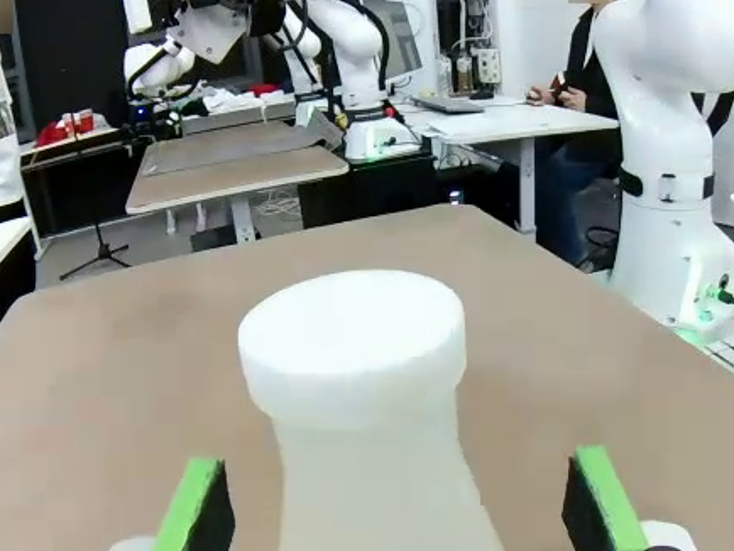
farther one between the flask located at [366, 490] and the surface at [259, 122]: the surface at [259, 122]
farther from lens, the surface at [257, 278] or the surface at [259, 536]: the surface at [257, 278]
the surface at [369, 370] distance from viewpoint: 12.0 centimeters
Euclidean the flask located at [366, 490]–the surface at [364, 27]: 159.0 centimeters
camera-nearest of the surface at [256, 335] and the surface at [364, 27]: the surface at [256, 335]
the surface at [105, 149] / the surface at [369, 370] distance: 375.3 centimeters
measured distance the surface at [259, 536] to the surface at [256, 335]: 20.1 centimeters
